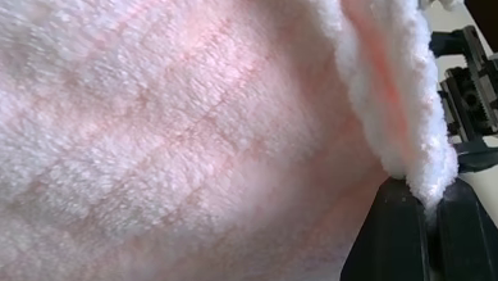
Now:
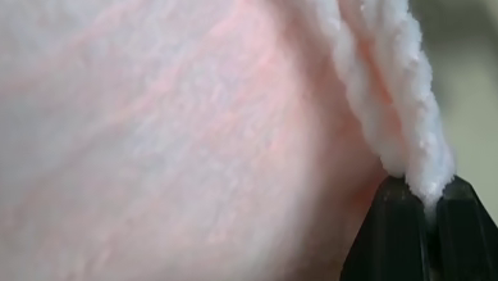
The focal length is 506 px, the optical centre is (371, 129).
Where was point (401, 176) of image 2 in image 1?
on the gripper
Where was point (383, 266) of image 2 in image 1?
on the gripper
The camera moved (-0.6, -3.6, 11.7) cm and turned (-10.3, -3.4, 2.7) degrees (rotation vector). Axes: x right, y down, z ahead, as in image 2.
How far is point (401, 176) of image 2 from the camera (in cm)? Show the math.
Same point in image 1: it moves with the camera, so can't triangulate
Estimated depth ≈ 11.5 cm
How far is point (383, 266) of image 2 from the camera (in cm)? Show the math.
Same point in image 1: it moves with the camera, so can't triangulate
Estimated depth ≈ 8.4 cm
